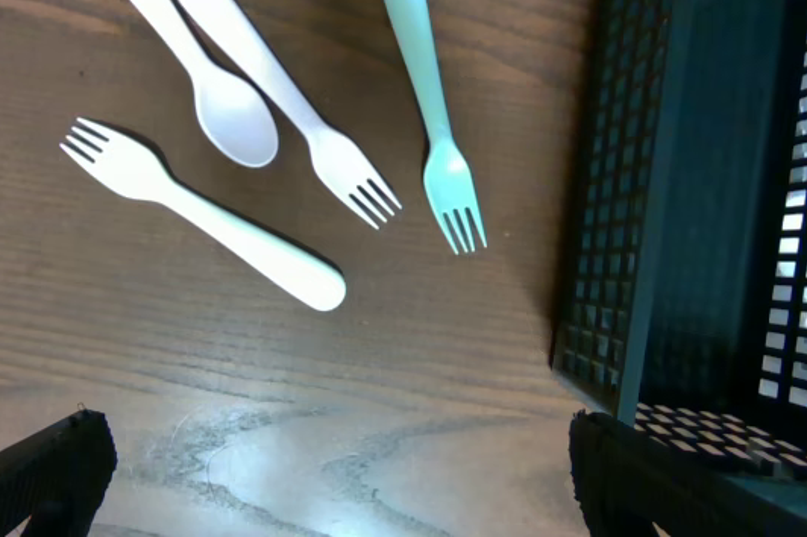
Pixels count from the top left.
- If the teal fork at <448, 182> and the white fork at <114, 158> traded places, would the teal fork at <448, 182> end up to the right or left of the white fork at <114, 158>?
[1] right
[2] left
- 2
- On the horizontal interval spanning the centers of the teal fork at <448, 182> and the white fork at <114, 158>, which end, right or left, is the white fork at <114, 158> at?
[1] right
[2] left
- 2
